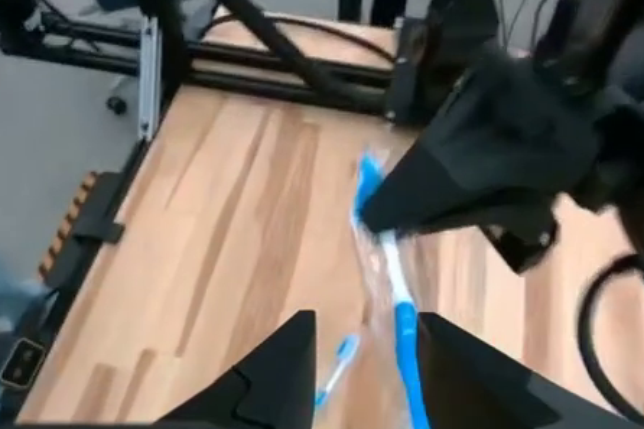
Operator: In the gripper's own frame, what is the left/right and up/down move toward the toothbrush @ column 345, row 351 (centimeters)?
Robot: right by 1.3 centimeters; down by 22.2 centimeters
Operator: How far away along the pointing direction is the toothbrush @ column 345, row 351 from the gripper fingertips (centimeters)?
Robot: approx. 33.4 centimeters
